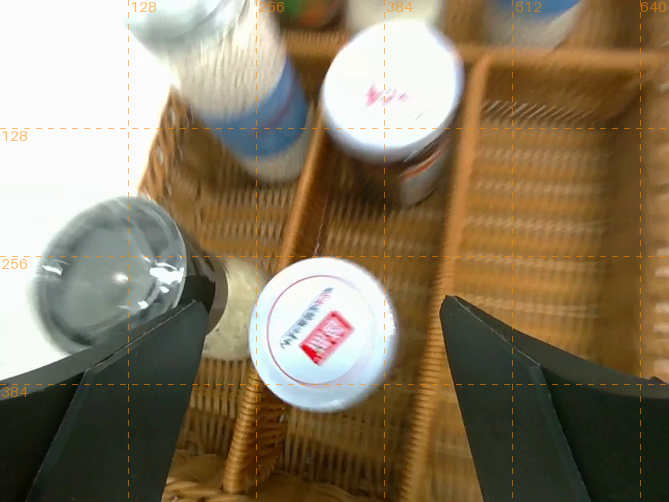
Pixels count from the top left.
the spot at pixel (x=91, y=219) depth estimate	16 cm.
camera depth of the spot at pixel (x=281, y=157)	26 cm.
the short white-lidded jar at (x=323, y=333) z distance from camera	17 cm.
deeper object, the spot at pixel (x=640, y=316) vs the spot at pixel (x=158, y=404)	The spot at pixel (x=640, y=316).
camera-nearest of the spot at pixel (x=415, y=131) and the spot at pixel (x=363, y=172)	The spot at pixel (x=415, y=131).
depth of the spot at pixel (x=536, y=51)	22 cm.
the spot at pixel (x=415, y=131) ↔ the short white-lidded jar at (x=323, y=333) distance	10 cm.
